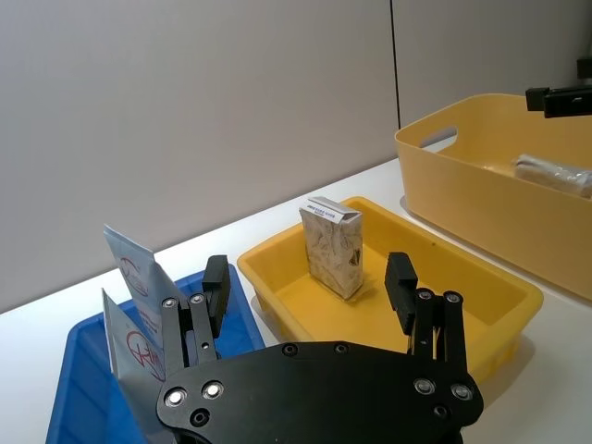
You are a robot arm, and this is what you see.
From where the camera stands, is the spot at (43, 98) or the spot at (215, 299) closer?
spot at (215, 299)
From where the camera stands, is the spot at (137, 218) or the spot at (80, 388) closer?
spot at (80, 388)
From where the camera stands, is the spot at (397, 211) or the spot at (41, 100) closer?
spot at (41, 100)
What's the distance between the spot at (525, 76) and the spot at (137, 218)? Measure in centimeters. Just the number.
84.4
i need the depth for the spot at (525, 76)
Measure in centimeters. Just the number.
79.2
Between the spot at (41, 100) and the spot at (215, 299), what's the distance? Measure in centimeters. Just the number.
41.0
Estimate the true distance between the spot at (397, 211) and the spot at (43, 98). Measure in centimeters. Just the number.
48.7
